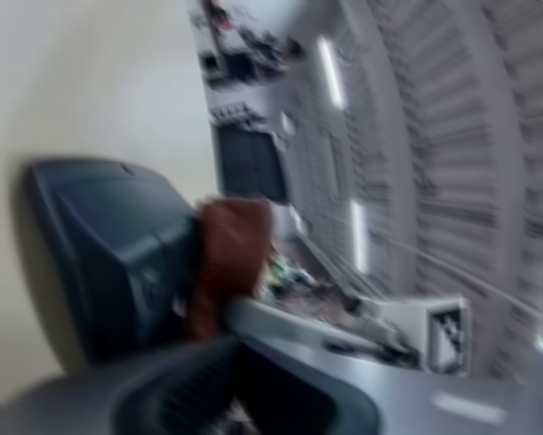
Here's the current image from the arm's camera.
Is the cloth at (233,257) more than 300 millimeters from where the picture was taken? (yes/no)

No

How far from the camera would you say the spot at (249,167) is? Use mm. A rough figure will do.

1072

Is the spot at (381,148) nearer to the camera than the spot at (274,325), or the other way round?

spot at (274,325)

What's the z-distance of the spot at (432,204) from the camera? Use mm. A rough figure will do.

2597

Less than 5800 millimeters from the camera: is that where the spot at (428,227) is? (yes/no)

Yes

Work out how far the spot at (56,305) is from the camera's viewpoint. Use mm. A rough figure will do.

60

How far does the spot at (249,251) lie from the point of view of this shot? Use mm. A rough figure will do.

137

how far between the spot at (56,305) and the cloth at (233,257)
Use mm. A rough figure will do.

96

